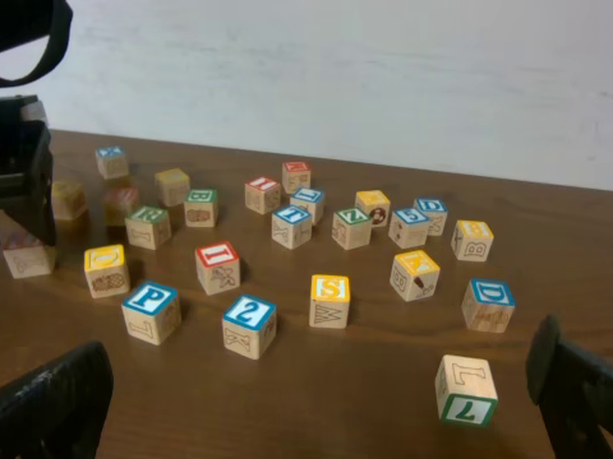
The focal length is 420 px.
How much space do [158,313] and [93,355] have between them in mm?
217

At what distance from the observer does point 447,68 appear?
0.534 meters

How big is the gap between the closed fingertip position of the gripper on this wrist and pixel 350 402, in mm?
201

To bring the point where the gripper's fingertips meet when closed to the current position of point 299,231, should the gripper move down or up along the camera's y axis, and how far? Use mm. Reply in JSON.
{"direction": "up", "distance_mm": 32}

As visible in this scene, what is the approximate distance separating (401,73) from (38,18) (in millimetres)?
416

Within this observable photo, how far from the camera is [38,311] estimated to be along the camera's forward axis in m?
0.332

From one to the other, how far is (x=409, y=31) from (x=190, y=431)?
502 mm

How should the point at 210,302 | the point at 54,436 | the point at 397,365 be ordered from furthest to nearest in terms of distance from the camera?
the point at 210,302 → the point at 397,365 → the point at 54,436

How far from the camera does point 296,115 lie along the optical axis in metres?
0.597

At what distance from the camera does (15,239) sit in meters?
0.355

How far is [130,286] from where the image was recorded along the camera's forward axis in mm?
362

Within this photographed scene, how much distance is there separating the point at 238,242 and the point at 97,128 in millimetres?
387

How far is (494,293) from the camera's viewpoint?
330 mm

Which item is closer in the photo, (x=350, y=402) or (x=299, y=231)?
(x=350, y=402)

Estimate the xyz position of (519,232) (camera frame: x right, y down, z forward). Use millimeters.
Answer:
(246, 4, 472)

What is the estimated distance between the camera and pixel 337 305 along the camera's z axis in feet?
1.042

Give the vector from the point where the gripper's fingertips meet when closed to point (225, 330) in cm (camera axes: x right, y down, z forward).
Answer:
(-6.0, 3.9, 20.4)

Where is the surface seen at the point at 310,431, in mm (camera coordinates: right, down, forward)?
(3, 126, 258)

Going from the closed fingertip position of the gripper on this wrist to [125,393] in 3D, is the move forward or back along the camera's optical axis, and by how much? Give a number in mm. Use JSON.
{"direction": "forward", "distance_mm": 180}

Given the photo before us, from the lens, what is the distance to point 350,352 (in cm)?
31.2

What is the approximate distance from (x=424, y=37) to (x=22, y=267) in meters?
0.508

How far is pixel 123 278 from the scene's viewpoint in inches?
13.64

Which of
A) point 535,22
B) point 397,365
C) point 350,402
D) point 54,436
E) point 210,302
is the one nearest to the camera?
point 54,436

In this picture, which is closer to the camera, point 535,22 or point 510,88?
point 535,22

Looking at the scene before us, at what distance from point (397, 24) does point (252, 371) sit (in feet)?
1.480

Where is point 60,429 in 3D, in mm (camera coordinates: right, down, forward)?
(-45, 37, 77)
